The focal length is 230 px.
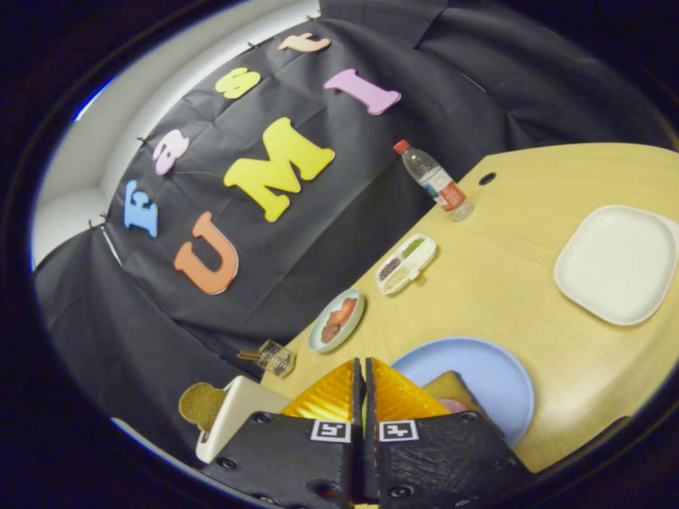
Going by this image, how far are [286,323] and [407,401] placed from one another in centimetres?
89.4

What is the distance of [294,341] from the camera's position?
76.9 cm

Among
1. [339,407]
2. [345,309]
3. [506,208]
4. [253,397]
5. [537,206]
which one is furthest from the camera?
[345,309]

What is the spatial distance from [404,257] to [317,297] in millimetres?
458

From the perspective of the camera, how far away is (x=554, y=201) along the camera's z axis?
0.227 m

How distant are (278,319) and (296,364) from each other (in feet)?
1.105

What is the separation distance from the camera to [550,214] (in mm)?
223

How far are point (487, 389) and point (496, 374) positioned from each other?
0.063ft

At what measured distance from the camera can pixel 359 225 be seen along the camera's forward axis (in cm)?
80.7

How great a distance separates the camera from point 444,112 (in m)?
0.651

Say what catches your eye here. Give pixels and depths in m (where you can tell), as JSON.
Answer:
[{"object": "bottle", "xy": [434, 180], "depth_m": 0.409}, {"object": "small clear holder", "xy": [275, 356]}, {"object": "divided white tray", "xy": [406, 264], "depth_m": 0.503}, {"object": "wooden table", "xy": [514, 282], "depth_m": 0.220}, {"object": "blue plate", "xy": [485, 367], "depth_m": 0.157}, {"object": "white toaster", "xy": [235, 414]}]

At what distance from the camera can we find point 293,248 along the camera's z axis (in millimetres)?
835

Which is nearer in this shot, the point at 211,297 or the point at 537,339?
the point at 537,339

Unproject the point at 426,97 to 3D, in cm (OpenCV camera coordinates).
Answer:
(30.9, -72.8, 64.1)

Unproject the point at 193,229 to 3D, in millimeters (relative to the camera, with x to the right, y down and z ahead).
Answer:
(-635, -123, 825)

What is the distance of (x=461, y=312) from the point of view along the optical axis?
267mm

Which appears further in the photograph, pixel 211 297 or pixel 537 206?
pixel 211 297

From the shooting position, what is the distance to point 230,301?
87.7cm
